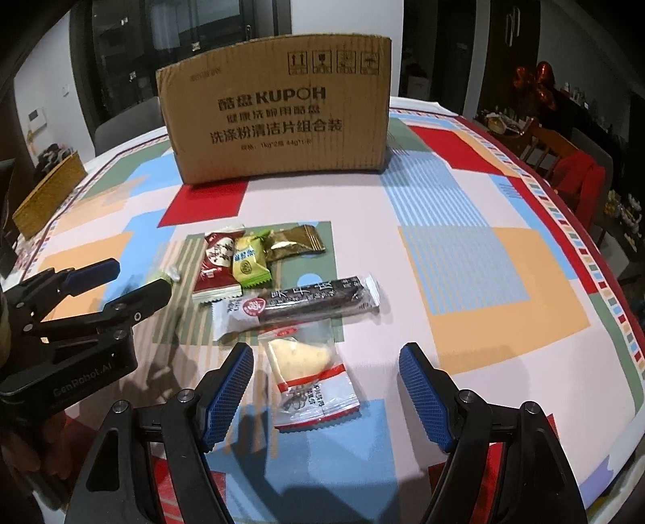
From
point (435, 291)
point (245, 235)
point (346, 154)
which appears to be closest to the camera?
point (435, 291)

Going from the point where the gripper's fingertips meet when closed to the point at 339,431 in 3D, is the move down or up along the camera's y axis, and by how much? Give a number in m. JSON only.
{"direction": "down", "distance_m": 0.041}

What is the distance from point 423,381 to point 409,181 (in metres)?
0.22

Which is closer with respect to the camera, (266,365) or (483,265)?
(266,365)

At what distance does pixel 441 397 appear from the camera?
0.243ft

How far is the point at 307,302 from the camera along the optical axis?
0.14 meters

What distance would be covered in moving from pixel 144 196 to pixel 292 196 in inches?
8.64

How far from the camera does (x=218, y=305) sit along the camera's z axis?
15.0 cm

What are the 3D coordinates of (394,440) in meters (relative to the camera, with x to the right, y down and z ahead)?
(0.034, 0.082, 0.103)

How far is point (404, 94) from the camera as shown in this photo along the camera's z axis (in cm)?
255.6

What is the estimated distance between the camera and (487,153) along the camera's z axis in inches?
12.79

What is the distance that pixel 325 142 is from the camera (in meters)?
0.22

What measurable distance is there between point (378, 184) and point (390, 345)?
0.17 meters

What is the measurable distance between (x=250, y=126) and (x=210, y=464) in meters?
0.27

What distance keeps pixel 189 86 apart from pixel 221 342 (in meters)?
0.23

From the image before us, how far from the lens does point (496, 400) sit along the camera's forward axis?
0.11 m

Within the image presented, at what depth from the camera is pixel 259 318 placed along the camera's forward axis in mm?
134

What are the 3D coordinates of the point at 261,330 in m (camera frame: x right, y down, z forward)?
(-0.039, 0.031, 0.143)

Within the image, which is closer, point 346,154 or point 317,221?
point 317,221

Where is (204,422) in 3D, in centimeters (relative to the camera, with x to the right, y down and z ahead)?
(-3.9, 4.7, 6.4)

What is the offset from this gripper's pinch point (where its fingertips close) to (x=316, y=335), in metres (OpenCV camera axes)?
(-0.007, -0.005, 0.006)

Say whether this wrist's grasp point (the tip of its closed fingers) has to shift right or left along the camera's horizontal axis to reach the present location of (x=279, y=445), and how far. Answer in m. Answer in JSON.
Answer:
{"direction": "left", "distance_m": 0.025}

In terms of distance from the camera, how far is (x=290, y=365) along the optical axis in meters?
0.12

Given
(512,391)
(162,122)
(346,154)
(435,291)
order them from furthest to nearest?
(162,122) > (346,154) > (435,291) > (512,391)

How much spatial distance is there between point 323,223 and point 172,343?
5.86 inches

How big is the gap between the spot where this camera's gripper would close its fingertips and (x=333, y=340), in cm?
1.0

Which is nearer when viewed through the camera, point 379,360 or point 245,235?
point 379,360
